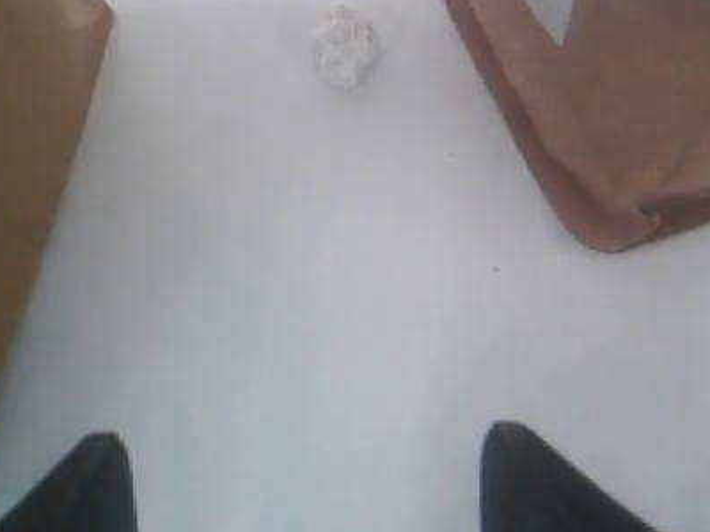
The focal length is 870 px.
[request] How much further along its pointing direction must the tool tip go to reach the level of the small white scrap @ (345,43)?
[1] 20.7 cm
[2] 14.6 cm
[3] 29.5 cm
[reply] [2] 14.6 cm
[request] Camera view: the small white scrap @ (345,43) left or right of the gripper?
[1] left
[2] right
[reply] [2] right
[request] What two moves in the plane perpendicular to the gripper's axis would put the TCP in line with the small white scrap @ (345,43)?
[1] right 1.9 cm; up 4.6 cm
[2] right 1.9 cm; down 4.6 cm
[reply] [1] right 1.9 cm; up 4.6 cm
